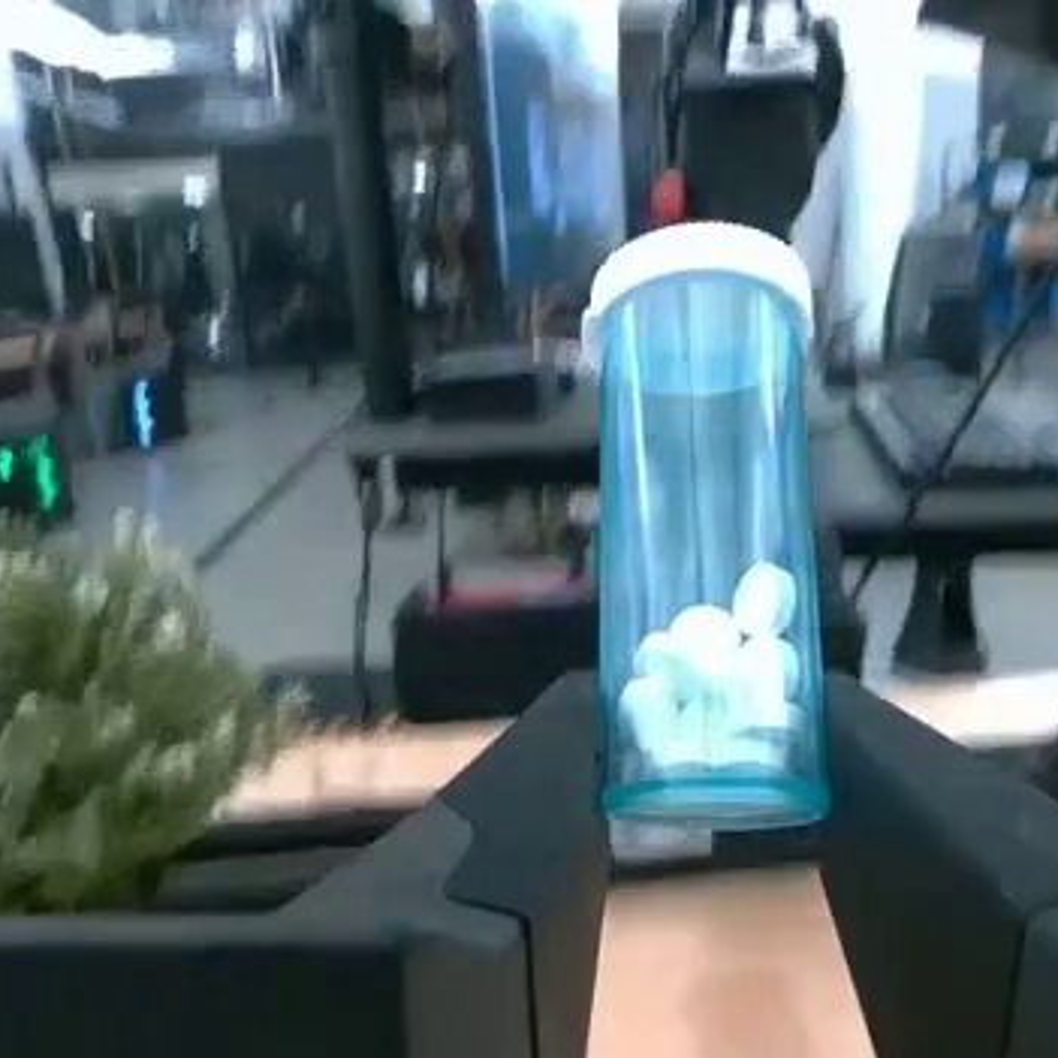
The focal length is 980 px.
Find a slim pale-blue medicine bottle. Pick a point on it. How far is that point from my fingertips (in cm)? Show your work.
Where the fingertips would meet: at (713, 722), depth ≈ 11.0 cm
Slim pale-blue medicine bottle: at (697, 302), depth ≈ 10.5 cm
Ahead = object depth - fingertip depth = 10.5 - 11.0 = -0.5 cm
Right of the fingertips ≈ -0.2 cm
Down from the fingertips ≈ -4.6 cm
Total distance = sqrt(ahead^2 + right^2 + down^2) = sqrt((-0.5)^2 + (-0.2)^2 + (-4.6)^2) = 4.6 cm
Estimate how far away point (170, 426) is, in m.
5.05
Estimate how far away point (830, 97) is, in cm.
48.9
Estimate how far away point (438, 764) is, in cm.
59.4
